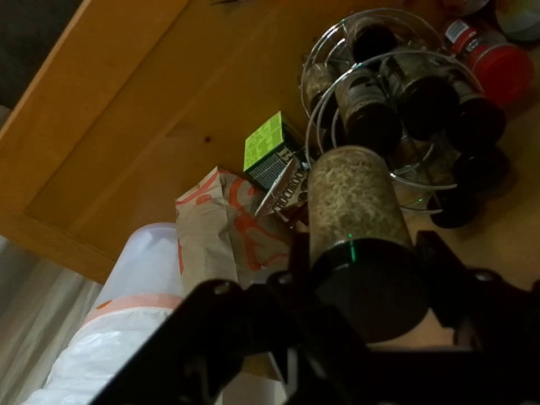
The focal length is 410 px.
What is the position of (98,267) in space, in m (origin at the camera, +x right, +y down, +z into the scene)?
(-0.322, 0.123, 0.795)

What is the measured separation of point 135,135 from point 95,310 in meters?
0.255

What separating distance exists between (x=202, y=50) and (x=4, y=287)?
3.625ft

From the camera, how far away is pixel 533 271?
1.125 feet

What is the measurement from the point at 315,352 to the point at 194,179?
0.595 metres

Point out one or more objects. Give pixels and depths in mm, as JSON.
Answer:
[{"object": "jar", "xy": [357, 194], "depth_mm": 179}]

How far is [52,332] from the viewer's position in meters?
1.256

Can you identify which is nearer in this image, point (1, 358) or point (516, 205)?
point (516, 205)

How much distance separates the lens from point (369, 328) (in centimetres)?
15.6

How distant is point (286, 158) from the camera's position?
51.6 centimetres

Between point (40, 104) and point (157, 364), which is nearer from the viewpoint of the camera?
point (157, 364)

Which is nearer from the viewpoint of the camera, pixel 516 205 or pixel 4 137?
pixel 516 205

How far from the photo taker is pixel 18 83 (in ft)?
5.213

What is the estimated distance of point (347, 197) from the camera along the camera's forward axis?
0.584 ft

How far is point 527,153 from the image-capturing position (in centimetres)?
40.4

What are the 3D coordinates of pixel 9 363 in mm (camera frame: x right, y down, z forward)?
(-692, 429, 1131)

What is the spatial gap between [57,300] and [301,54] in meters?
1.187

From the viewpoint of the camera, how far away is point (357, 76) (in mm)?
362
